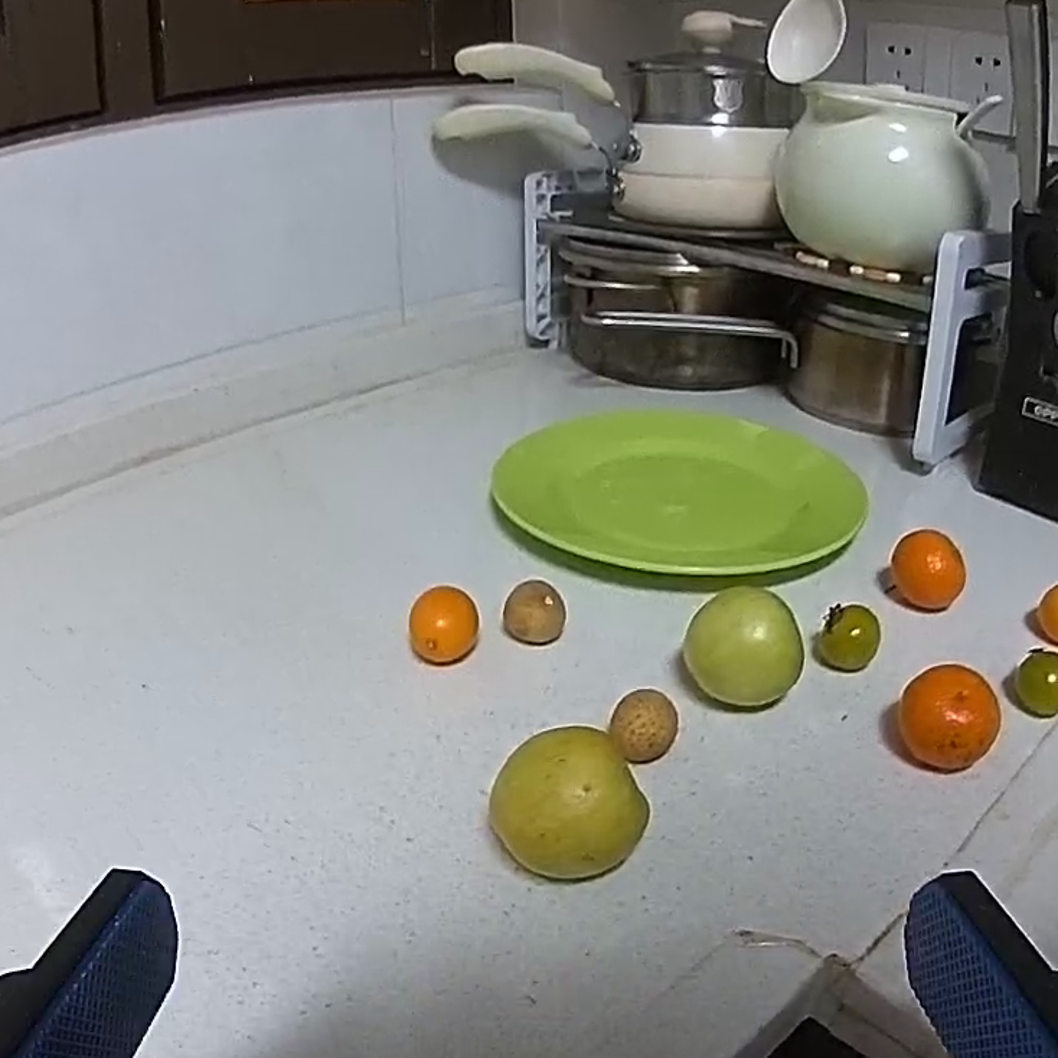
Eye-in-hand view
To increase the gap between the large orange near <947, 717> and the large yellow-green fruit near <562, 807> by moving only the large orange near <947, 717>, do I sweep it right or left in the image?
right

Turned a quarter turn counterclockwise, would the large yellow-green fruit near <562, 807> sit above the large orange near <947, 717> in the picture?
no

